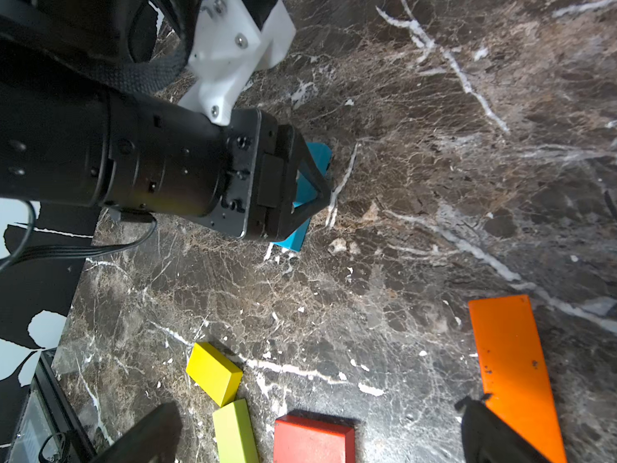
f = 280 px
grip width for the pale yellow block near (215, 373): 3.6 centimetres
depth of the pale yellow block near (215, 373): 25.9 centimetres
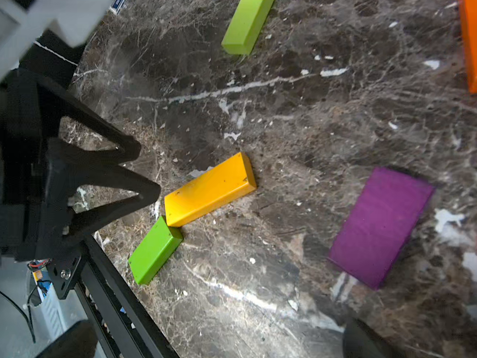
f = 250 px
grip width for the yellow block near (223, 184): 3.1 centimetres
depth of the purple block near (374, 233): 13.5 centimetres
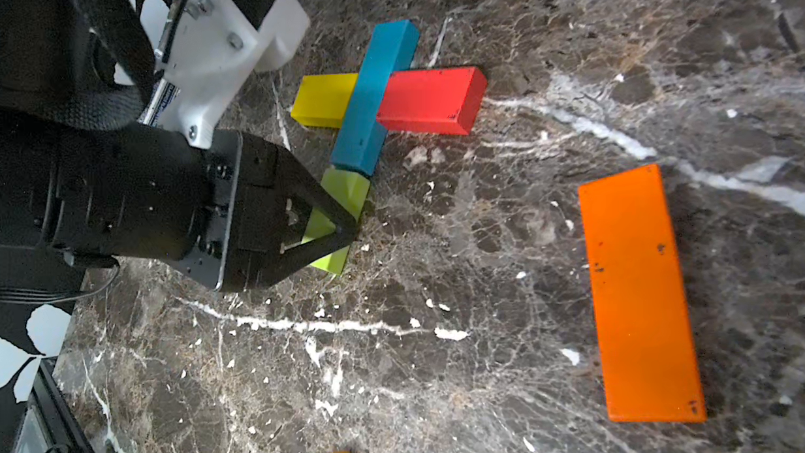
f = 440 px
depth of the orange block near (653, 391): 15.4 centimetres
